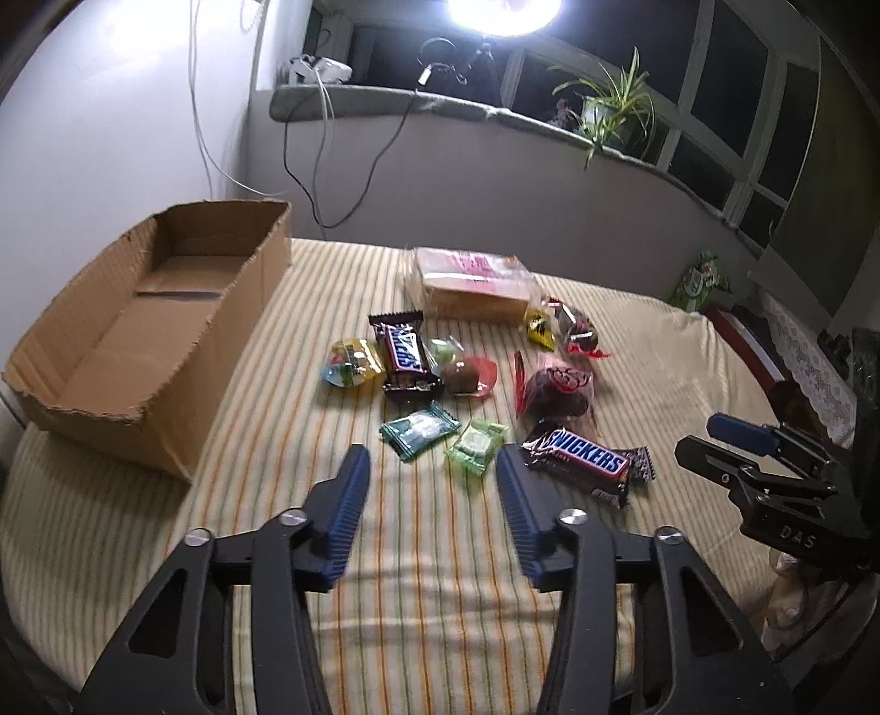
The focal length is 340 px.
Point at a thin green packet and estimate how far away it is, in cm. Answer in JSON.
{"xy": [411, 435], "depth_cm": 19.4}
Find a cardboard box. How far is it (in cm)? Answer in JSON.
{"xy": [142, 366], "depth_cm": 17.9}
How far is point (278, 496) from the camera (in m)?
0.152
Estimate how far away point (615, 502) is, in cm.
17.4
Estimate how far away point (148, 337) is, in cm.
19.9
